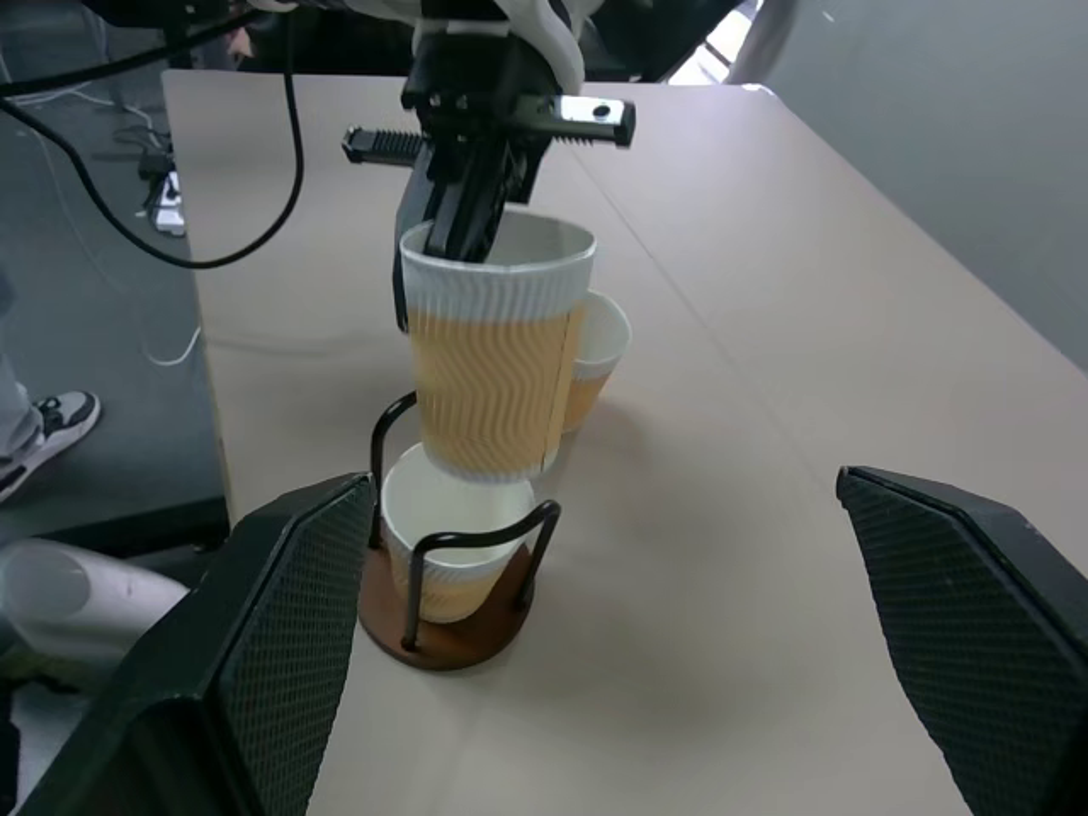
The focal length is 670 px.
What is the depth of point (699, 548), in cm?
43.1
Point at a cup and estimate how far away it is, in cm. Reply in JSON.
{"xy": [493, 327], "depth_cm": 21.9}
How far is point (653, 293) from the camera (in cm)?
57.9
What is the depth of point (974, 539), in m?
0.075
